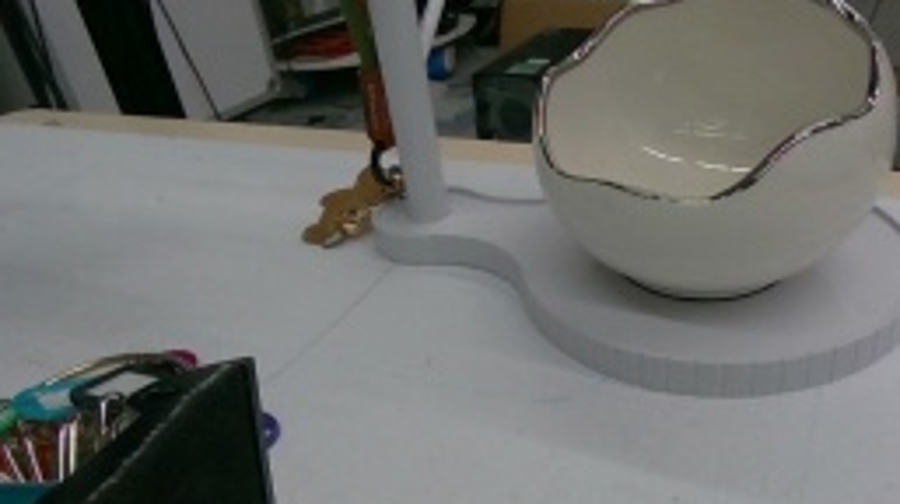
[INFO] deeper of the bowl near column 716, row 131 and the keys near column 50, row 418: bowl
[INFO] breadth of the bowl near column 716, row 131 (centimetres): 12.7
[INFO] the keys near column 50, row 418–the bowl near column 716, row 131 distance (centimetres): 28.1
